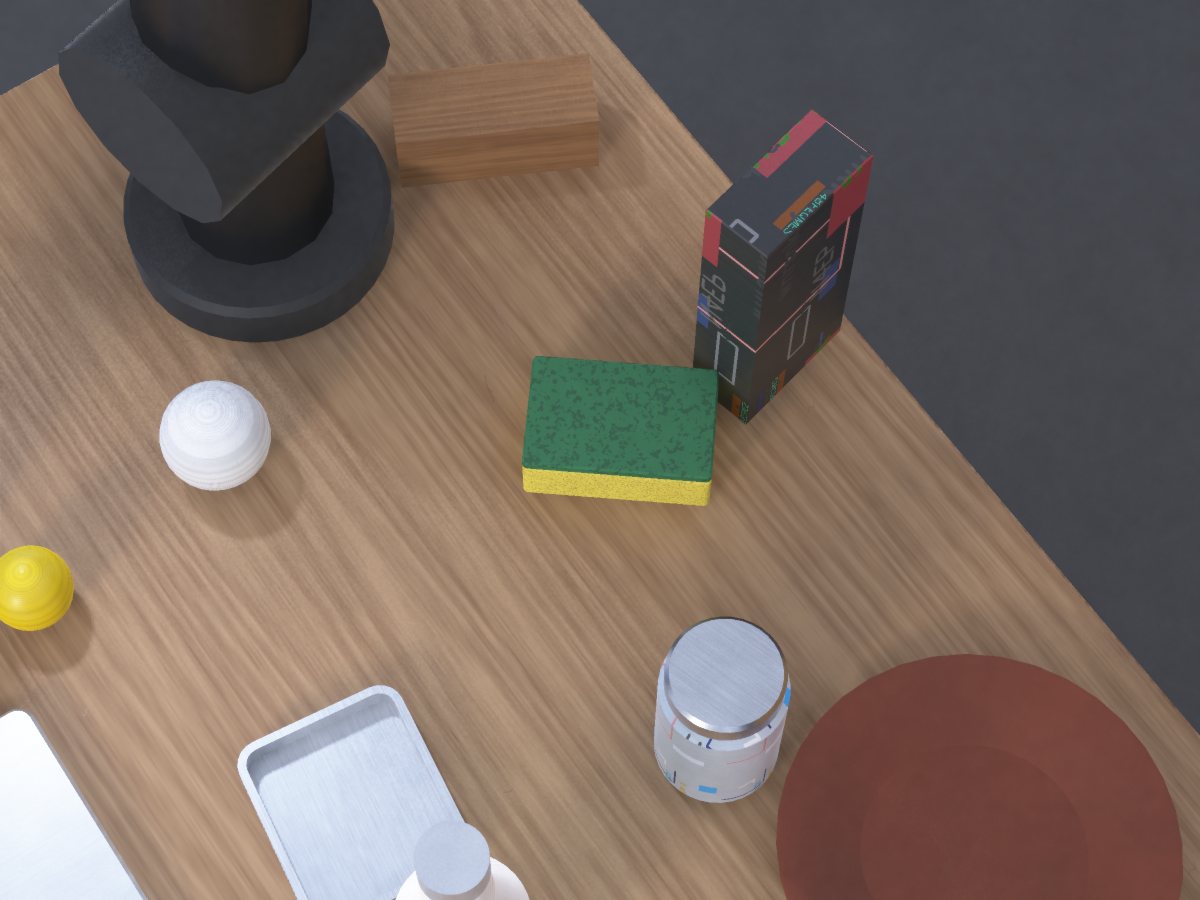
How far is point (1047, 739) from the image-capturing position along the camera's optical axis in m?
1.240

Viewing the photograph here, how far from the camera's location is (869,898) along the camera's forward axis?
1.210 m

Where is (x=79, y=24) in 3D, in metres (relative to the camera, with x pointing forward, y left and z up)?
(2.281, 0.473, 0.387)

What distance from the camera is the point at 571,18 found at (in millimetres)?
1438

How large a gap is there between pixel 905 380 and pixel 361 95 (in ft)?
2.710

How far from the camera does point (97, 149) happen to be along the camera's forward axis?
1398mm

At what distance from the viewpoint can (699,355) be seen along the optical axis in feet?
4.279

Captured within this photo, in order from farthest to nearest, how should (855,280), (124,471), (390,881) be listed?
(855,280), (124,471), (390,881)

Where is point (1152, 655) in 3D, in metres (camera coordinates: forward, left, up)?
(2.019, -0.445, -0.165)

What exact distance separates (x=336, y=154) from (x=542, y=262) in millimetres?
126

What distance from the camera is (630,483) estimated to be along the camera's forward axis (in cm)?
128.6

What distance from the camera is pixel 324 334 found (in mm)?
1348

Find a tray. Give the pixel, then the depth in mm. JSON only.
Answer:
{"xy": [347, 796], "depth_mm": 1233}

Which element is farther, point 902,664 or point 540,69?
point 540,69

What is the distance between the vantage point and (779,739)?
119.6 cm

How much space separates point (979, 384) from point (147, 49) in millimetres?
1104

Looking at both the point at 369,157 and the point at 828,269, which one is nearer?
the point at 828,269

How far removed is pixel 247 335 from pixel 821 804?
15.48 inches
